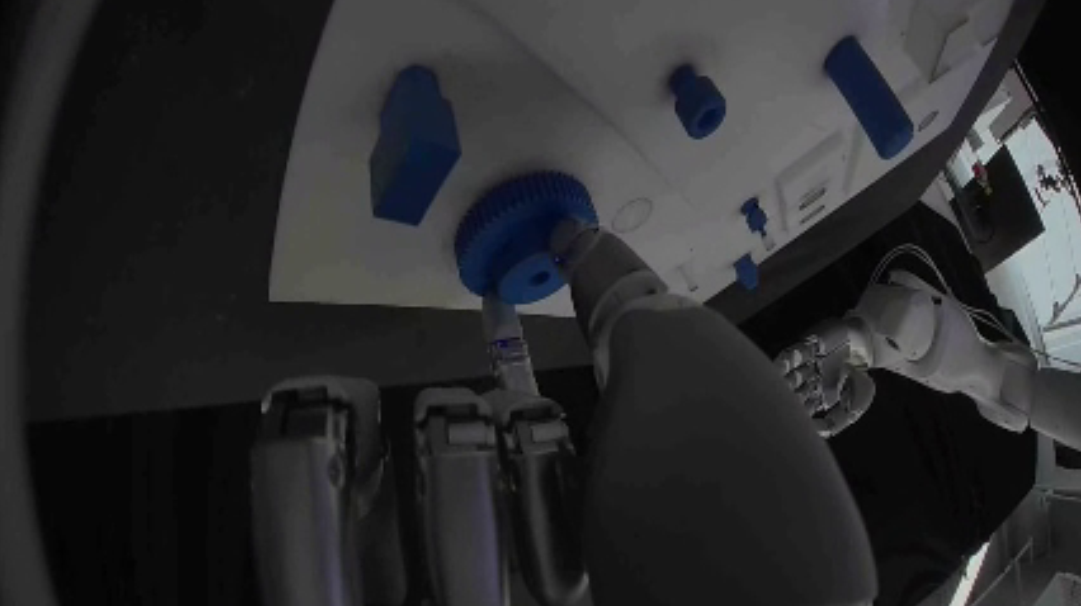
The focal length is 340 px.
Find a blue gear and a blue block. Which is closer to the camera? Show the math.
Blue gear: pixel (503, 239), depth ≈ 12.0 cm
Blue block: pixel (414, 150), depth ≈ 5.7 cm
Comparison: 5.7 < 12.0
Answer: blue block
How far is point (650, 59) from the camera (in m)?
0.077
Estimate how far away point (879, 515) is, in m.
0.772
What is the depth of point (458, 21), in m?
0.060
